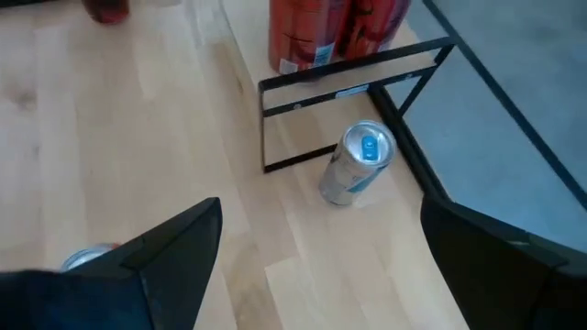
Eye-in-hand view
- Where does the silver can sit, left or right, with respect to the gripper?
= right
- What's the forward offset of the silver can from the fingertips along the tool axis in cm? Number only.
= 17.4
